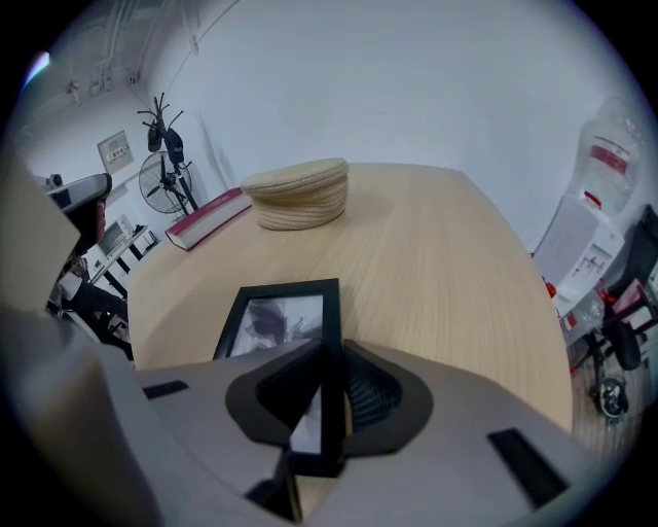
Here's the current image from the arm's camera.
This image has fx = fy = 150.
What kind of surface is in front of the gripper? A light wooden tabletop
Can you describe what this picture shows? A gripper reaches over a black picture frame on a table that also holds a cream knitted item and a thick book, with a fan and a water dispenser in the room around it.
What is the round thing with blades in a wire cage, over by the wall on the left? An electric fan
What's the as-the-crow-flies distance from point 367,307 to the point seen at 301,191? 172 millimetres.
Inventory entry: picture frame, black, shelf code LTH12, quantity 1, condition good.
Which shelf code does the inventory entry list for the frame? The shelf code listed is LTH12.
